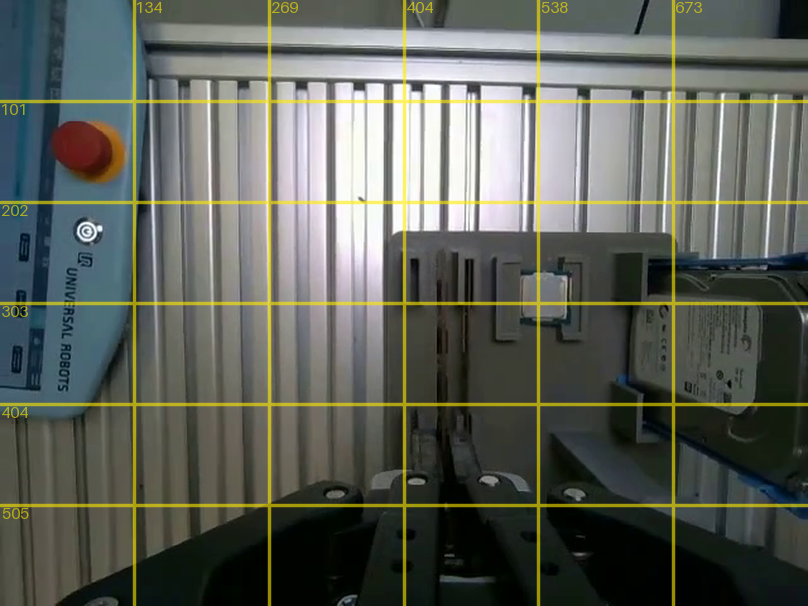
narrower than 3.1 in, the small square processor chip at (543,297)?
Yes

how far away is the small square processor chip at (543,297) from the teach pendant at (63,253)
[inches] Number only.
12.3

